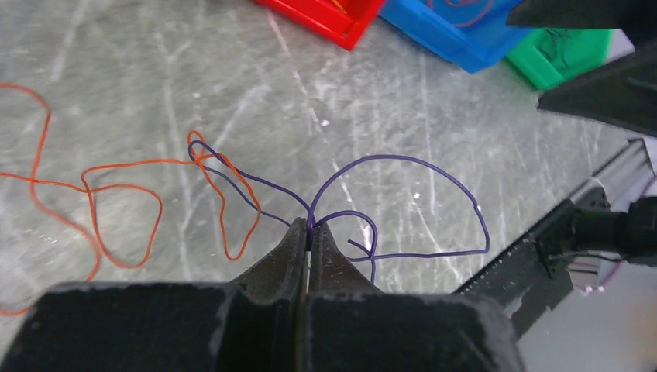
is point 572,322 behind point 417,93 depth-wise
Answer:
yes
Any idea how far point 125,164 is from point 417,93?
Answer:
32.3 cm
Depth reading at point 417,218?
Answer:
40.1 cm
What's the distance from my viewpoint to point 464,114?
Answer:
44.4 cm
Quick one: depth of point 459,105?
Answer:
44.1 cm
